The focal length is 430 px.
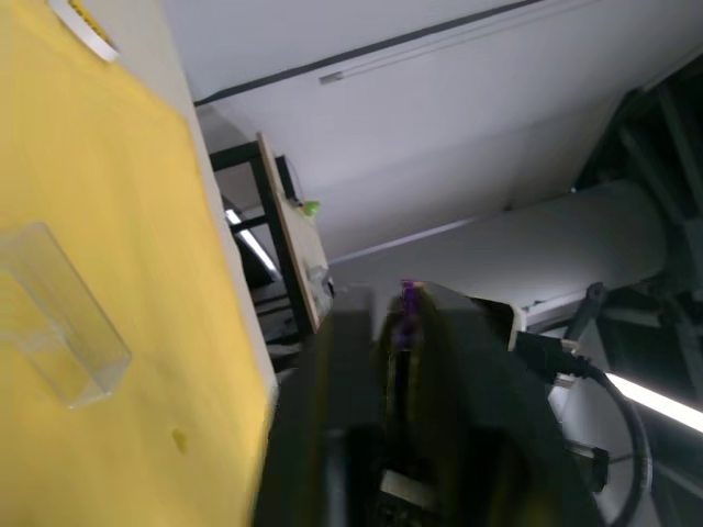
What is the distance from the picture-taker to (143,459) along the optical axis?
0.261m

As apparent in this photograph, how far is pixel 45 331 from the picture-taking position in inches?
8.52

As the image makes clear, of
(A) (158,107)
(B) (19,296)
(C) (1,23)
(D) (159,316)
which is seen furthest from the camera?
(A) (158,107)

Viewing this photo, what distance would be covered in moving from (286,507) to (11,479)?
0.190 metres

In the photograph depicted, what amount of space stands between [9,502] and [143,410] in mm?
107

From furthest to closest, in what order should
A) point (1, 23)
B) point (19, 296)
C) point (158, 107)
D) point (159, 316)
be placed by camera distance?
point (158, 107) → point (159, 316) → point (1, 23) → point (19, 296)

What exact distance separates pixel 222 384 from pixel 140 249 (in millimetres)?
166

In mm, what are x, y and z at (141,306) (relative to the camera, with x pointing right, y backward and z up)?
(-159, -322, -34)

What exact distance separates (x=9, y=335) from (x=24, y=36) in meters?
0.216

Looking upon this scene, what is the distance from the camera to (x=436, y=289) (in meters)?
0.089

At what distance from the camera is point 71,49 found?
345 millimetres

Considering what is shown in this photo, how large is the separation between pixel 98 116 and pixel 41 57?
0.203ft

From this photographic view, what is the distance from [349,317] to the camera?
0.077 metres

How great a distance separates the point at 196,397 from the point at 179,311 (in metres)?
0.079

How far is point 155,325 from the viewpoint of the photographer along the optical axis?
1.094 feet

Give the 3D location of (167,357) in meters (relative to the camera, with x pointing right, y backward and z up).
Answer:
(-0.145, -0.337, -0.075)

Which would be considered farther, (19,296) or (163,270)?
(163,270)

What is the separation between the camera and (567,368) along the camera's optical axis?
7.29 inches

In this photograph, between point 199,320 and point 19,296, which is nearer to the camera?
point 19,296

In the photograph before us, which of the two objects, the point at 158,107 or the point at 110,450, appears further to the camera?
the point at 158,107

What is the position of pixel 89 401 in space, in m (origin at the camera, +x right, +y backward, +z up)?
(-0.141, -0.228, -0.075)

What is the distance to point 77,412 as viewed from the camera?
22.1 centimetres

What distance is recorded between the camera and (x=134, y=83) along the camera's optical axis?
46.5 cm
